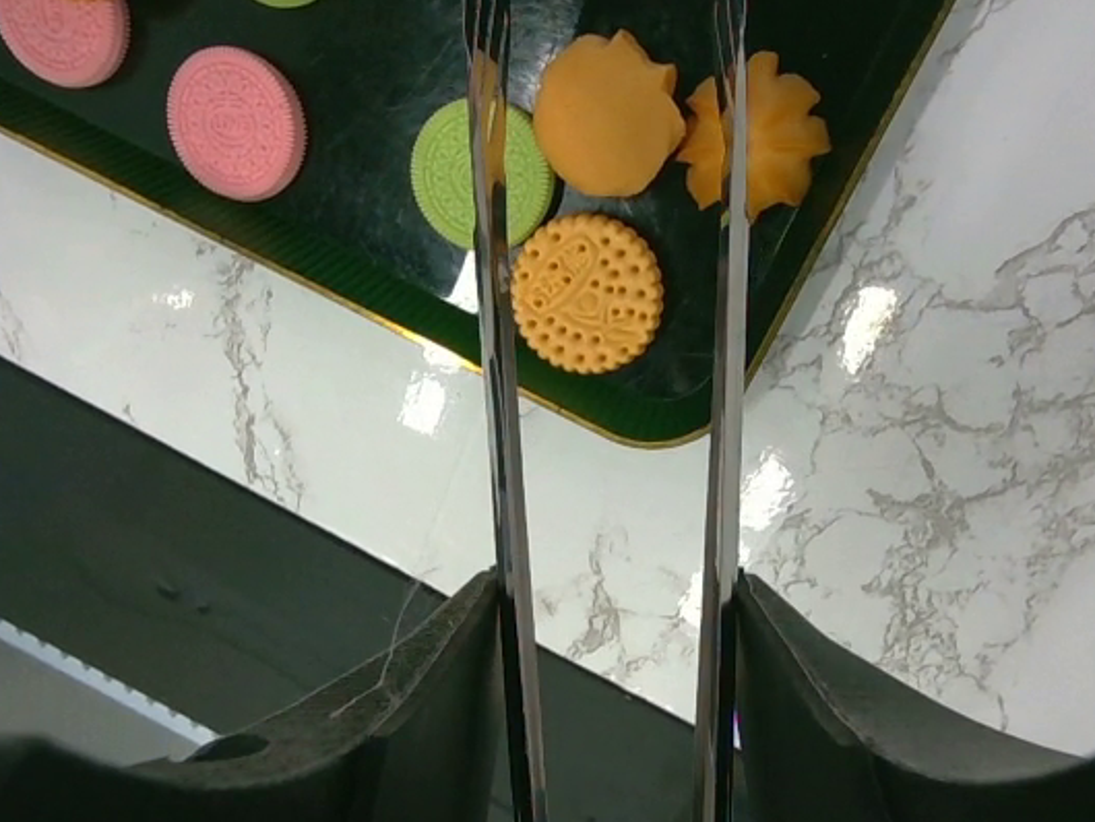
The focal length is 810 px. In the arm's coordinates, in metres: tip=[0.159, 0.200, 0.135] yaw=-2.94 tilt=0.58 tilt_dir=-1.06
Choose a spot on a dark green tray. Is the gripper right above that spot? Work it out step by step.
Dark green tray: at (370, 56)
Going straight down, the gripper lands at: (684, 444)
Offset right in the image: about -0.100 m
Offset up in the image: about 0.112 m
Image right, in the arm's axes = (cos(yaw), sin(yaw)) = (cos(-2.94), sin(-2.94)) = (-0.980, -0.200)
Image up, in the arm's axes = (-sin(yaw), cos(yaw)) = (0.200, -0.980)
Move = offset right * image right + offset up * image up = -0.100 * (-0.980, -0.200) + 0.112 * (0.200, -0.980) = (0.120, -0.090) m
New position = tip + move = (0.159, 0.200) + (0.120, -0.090) = (0.279, 0.110) m
Distance to move = sqrt(0.120^2 + (-0.090)^2) = 0.150 m
Lined up (within 0.02 m)? 0.150 >= 0.02, so no
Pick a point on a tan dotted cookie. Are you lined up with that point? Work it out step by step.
Tan dotted cookie: at (585, 279)
Going straight down, the gripper lands at: (684, 444)
Offset right in the image: about -0.032 m
Offset up in the image: about 0.047 m
Image right, in the arm's axes = (cos(yaw), sin(yaw)) = (cos(-2.94), sin(-2.94)) = (-0.980, -0.200)
Image up, in the arm's axes = (-sin(yaw), cos(yaw)) = (0.200, -0.980)
Move = offset right * image right + offset up * image up = -0.032 * (-0.980, -0.200) + 0.047 * (0.200, -0.980) = (0.041, -0.040) m
New position = tip + move = (0.159, 0.200) + (0.041, -0.040) = (0.200, 0.160) m
Distance to move = sqrt(0.041^2 + (-0.040)^2) = 0.057 m
Lined up (within 0.02 m)? 0.057 >= 0.02, so no
